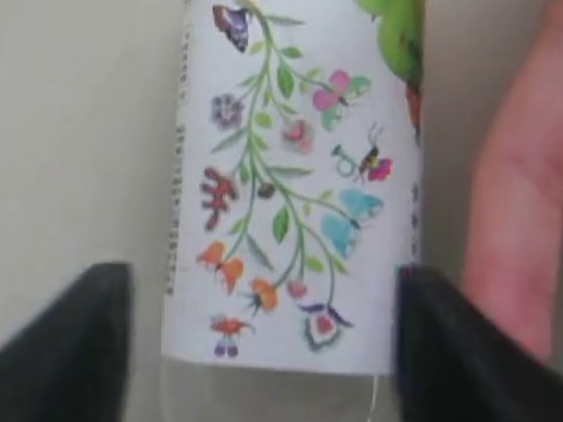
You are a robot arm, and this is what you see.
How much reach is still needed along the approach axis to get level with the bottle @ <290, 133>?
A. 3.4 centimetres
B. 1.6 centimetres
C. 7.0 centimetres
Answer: C. 7.0 centimetres
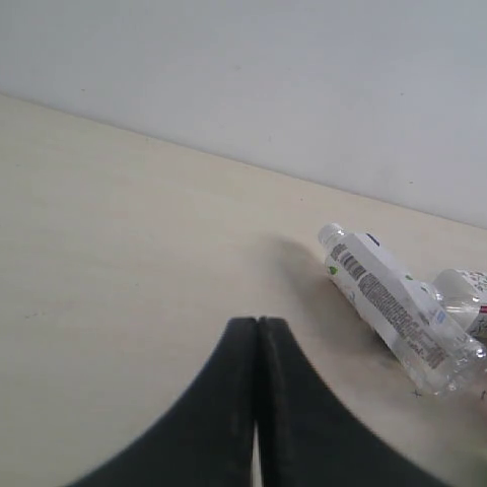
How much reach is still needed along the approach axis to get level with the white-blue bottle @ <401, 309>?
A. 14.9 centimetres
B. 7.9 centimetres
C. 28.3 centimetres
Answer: C. 28.3 centimetres
